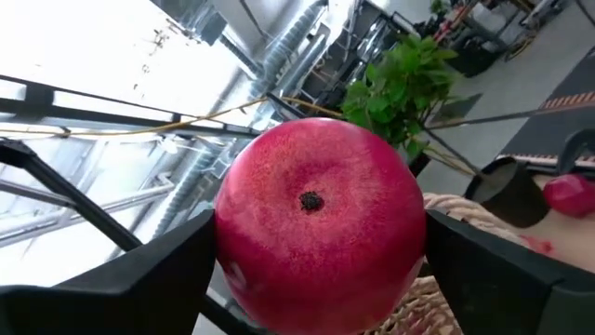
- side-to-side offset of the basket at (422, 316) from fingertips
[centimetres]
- right 15 centimetres
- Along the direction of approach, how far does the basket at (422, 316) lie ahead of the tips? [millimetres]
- 195 millimetres
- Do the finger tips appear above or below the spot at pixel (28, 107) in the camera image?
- below
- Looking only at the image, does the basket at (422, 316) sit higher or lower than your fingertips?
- lower
